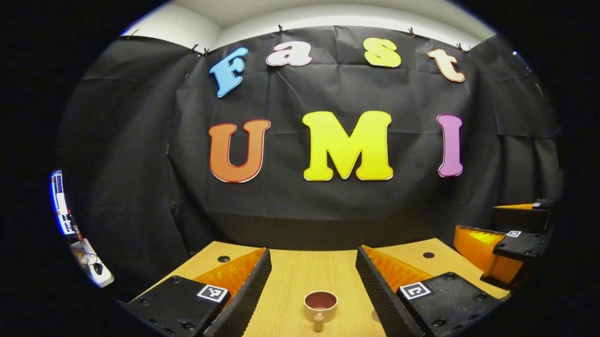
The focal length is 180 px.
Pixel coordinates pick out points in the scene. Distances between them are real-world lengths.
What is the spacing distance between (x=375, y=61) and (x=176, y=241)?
1345 millimetres

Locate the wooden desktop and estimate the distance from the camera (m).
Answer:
(300, 273), 0.466 m

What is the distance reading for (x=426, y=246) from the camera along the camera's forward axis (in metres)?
0.494

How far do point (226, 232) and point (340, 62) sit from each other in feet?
3.291

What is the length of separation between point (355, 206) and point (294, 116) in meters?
0.450

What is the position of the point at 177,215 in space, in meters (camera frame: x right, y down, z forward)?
(-0.600, 0.238, 0.650)

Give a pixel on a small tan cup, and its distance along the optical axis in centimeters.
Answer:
[320, 305], 27.4 centimeters

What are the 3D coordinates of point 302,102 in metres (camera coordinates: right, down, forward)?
(0.007, -0.299, 0.647)

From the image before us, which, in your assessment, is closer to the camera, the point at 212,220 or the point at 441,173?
the point at 441,173

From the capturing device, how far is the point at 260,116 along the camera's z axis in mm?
672

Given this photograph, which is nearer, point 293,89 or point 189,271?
point 189,271

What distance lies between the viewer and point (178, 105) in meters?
0.667

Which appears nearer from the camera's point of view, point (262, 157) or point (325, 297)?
point (325, 297)

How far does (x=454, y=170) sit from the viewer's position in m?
0.493

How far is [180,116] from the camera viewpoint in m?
0.666

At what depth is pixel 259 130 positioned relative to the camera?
666 millimetres

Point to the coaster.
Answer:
[374,316]

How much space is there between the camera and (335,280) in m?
0.416

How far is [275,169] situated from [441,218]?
0.734 metres

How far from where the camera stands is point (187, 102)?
0.680 metres
